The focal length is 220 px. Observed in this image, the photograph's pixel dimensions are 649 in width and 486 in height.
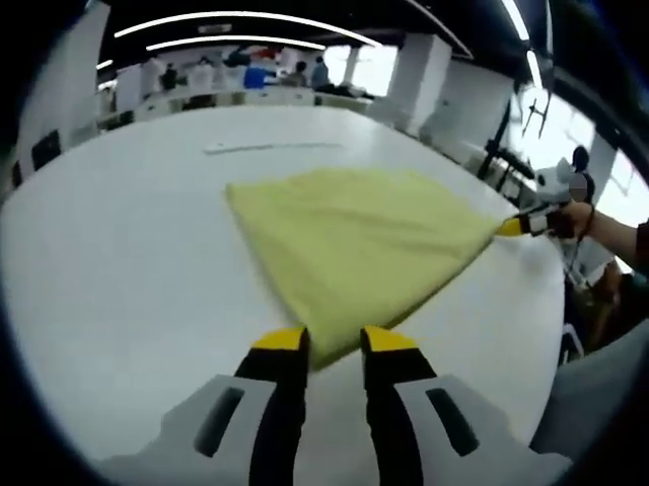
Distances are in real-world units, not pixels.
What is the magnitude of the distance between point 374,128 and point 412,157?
31.6 cm

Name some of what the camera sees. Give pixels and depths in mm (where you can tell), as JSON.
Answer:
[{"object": "bench", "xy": [112, 263]}, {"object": "folded garment", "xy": [354, 247], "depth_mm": 189}]

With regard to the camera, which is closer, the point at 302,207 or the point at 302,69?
the point at 302,207

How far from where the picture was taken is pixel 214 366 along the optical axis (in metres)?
0.097

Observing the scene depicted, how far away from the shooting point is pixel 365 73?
169.58 inches

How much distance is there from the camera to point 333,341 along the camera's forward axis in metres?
0.123

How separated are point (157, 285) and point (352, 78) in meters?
6.349

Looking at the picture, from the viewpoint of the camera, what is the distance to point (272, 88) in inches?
68.58

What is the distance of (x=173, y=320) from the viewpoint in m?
0.108

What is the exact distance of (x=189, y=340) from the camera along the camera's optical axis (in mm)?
103

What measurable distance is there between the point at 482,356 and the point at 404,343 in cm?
10.9

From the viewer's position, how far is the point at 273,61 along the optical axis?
4066mm

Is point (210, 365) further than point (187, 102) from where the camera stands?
No

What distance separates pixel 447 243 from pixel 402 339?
6.74 inches

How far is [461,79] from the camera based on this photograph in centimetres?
284.2

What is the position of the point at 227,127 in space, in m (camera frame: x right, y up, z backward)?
(-0.267, 0.283, -0.449)

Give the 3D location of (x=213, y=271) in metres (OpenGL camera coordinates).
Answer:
(-0.092, -0.026, -0.147)

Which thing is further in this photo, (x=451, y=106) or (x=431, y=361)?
(x=451, y=106)
